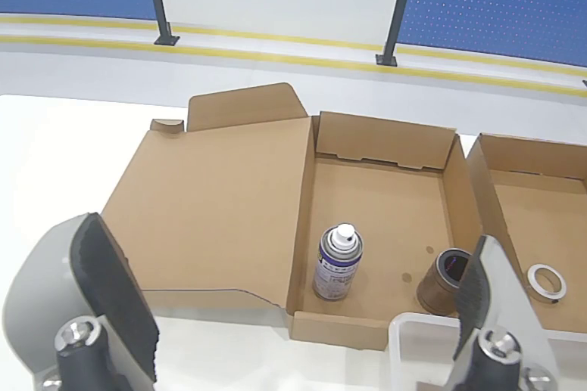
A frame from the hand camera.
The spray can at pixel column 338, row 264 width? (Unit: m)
About 0.040 m.
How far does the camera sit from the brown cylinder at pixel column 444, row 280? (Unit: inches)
About 14.7 in.
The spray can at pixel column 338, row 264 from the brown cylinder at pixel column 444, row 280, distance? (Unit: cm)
About 11.5 cm.
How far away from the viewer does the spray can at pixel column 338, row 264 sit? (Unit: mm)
About 358 mm.
